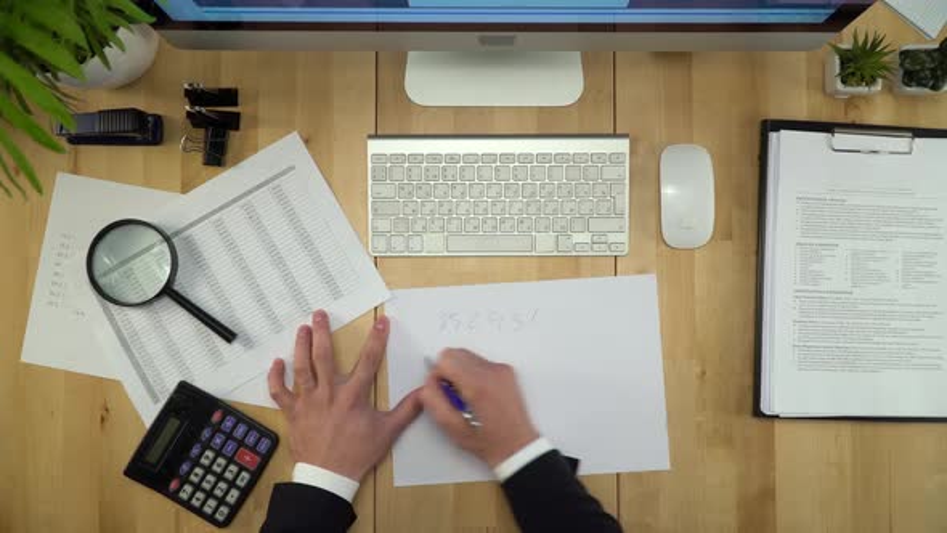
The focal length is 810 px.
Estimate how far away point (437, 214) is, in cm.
87.0
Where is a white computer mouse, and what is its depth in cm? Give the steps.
Pixel: (687, 196)
Edges: (686, 145), (687, 248)
Size in pixels = √((687 − 686)² + (248 − 145)²) = 103 px
Real size ≈ 11.1 cm
Distance = focal length × real size / size in pixels = 810 × 11.1 / 103 = 87.3 cm
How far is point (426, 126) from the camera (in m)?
0.885
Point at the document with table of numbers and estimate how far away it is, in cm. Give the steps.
Pixel: (243, 278)
Edges: (124, 384), (329, 195)
Size in pixels = √((329 − 124)² + (384 − 195)²) = 279 px
Real size ≈ 30.4 cm
Distance = focal length × real size / size in pixels = 810 × 30.4 / 279 = 88.3 cm
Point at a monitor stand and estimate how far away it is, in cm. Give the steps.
Pixel: (495, 77)
Edges: (405, 77), (583, 79)
Size in pixels = √((583 − 405)² + (79 − 77)²) = 178 px
Real size ≈ 19.4 cm
Distance = focal length × real size / size in pixels = 810 × 19.4 / 178 = 88.3 cm
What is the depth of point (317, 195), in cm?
88.3
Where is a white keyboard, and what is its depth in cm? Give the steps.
Pixel: (499, 196)
Edges: (371, 196), (625, 196)
Size in pixels = 625 − 371 = 254 px
Real size ≈ 27.3 cm
Distance = focal length × real size / size in pixels = 810 × 27.3 / 254 = 87.1 cm
